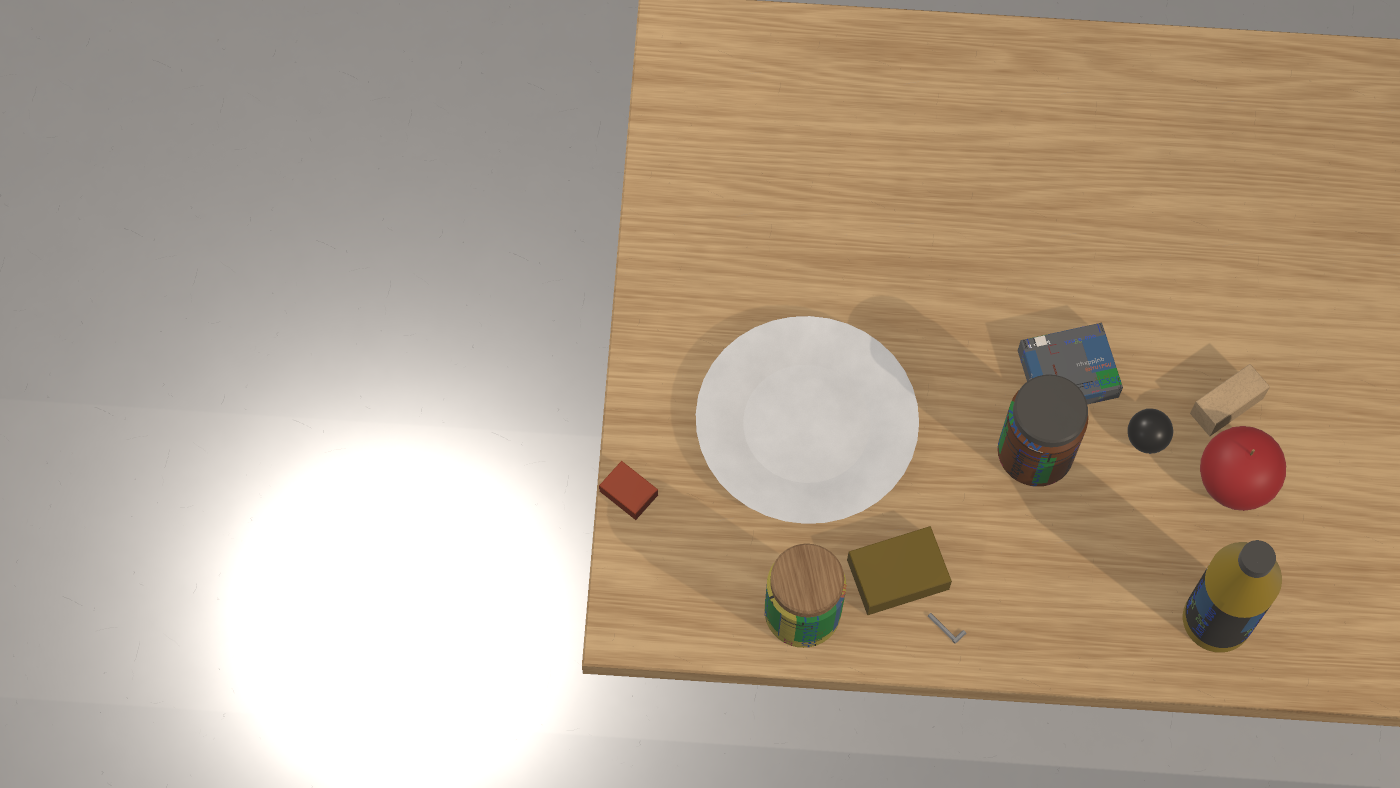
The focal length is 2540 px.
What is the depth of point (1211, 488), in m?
2.354
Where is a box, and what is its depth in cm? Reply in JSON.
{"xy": [1229, 400], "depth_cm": 239.9}
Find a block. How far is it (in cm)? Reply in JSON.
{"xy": [628, 490], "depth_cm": 237.5}
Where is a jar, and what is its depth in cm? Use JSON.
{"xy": [805, 595], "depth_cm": 224.8}
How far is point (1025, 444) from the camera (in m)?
2.313
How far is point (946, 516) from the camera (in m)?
2.386
